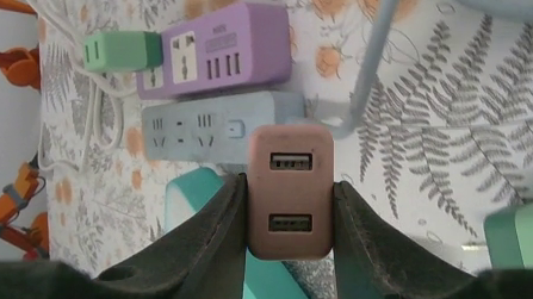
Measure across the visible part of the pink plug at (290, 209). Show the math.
Actual span: about 4.0 cm
Edges: (290, 125), (290, 260)
Span in pixels = 260 - 125 = 135 px
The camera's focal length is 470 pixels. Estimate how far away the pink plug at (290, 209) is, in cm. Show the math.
Distance = focal length * actual span / span in pixels = 470 * 4.0 / 135 = 13.9 cm
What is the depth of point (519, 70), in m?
0.194
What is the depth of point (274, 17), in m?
0.288
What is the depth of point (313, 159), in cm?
13.9
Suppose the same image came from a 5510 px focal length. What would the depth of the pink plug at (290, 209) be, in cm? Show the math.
Distance = focal length * actual span / span in pixels = 5510 * 4.0 / 135 = 163.3 cm
